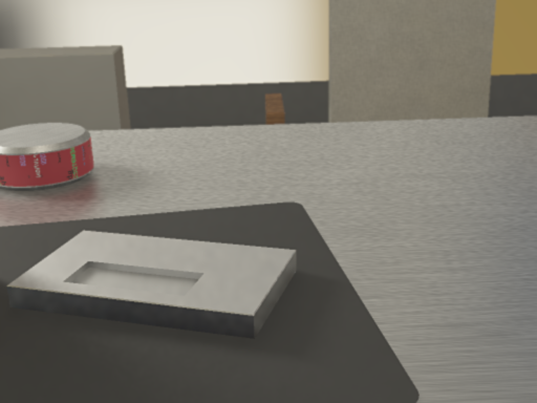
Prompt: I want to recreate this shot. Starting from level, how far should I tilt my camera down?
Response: 20 deg

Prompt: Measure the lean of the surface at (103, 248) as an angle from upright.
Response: 90 deg

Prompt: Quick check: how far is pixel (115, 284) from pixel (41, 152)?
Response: 209 millimetres

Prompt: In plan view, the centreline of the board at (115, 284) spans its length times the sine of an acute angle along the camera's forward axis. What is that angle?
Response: 17 deg

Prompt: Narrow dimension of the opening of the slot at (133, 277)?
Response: 27 millimetres

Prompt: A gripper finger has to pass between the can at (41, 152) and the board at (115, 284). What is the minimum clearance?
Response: 130 millimetres

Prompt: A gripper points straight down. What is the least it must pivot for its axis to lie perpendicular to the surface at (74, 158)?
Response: 90 deg

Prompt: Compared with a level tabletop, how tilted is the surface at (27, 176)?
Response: 90 deg

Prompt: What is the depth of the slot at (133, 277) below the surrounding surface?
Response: 4 millimetres

